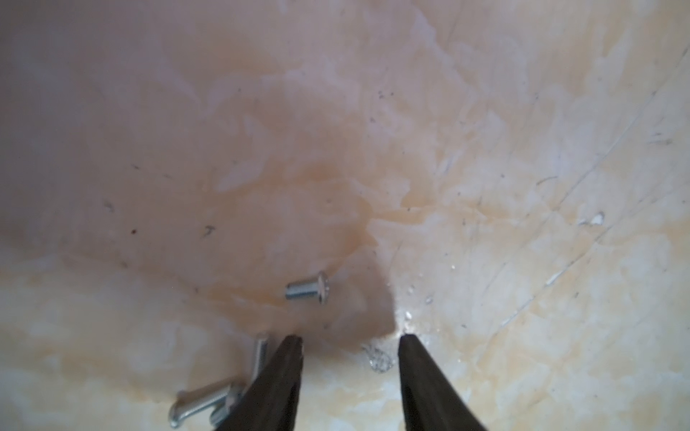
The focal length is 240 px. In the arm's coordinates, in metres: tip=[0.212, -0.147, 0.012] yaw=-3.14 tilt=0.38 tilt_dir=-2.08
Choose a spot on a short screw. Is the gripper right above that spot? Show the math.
Short screw: pixel (308, 291)
Going straight down, the gripper lands at: (345, 339)
Offset right in the picture ≈ -0.015 m
Offset up in the picture ≈ 0.021 m
Picture right, in the arm's axes = (cos(yaw), sin(yaw)) = (cos(-3.14), sin(-3.14)) = (-1.000, -0.002)
Picture up, in the arm's axes = (-sin(yaw), cos(yaw)) = (0.002, -1.000)
Move = offset right × picture right + offset up × picture up = -0.015 × (-1.000, -0.002) + 0.021 × (0.002, -1.000) = (0.015, -0.021) m
Target = tip + move = (0.212, -0.147) + (0.015, -0.021) = (0.227, -0.168) m
Distance to move = √(0.015² + (-0.021)²) = 0.026 m
Lined up (within 0.02 m)? 0.026 ≥ 0.02, so no
